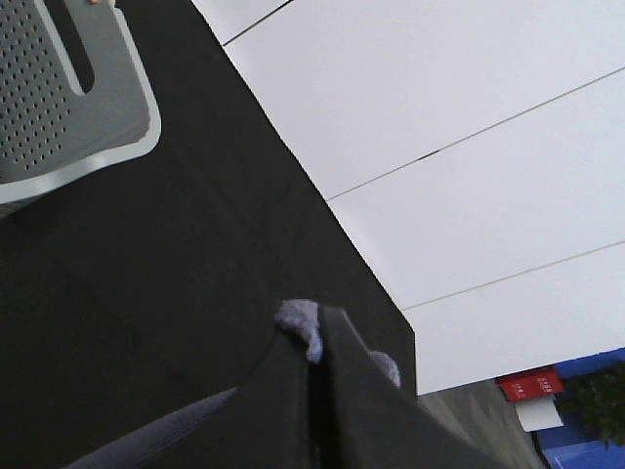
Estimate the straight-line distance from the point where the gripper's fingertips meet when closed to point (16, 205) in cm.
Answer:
29.2

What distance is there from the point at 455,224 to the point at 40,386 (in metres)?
0.897

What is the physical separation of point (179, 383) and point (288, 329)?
484 mm

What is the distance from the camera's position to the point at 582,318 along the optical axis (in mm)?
1190

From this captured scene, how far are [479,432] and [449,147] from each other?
10.432ft

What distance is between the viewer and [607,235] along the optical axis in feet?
3.449

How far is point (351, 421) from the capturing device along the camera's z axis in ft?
0.230

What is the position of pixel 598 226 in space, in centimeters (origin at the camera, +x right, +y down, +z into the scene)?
(61.5, 2.8, 104.1)

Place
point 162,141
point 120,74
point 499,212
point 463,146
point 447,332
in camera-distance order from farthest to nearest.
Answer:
point 447,332 → point 499,212 → point 463,146 → point 162,141 → point 120,74

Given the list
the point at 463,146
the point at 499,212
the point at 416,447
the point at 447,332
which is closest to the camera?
the point at 416,447

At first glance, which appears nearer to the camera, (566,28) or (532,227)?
(566,28)

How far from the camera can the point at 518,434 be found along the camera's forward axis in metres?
4.527

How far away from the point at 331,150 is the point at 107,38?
71.3cm

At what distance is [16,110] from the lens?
0.412 metres

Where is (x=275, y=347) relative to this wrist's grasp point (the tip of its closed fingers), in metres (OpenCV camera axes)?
(-0.007, -0.005, -0.026)

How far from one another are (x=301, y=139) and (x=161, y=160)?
452mm

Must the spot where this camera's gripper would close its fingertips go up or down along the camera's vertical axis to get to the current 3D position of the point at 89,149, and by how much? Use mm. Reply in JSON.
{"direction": "up", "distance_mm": 81}

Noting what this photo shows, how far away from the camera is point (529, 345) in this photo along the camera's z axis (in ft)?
4.186

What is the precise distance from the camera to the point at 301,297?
83.1 centimetres

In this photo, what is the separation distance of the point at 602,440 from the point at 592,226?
3.832 metres

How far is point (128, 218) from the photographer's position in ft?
1.843

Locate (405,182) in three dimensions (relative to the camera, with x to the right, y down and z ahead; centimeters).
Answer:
(21.1, -6.8, 106.8)

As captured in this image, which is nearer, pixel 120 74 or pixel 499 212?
pixel 120 74

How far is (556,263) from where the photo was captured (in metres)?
1.113

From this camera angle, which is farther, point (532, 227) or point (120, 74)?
point (532, 227)

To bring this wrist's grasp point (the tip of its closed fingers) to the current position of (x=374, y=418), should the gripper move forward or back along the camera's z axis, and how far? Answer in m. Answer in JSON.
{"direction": "back", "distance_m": 0.050}

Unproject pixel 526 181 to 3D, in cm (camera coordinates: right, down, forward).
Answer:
(45.0, -6.6, 100.9)
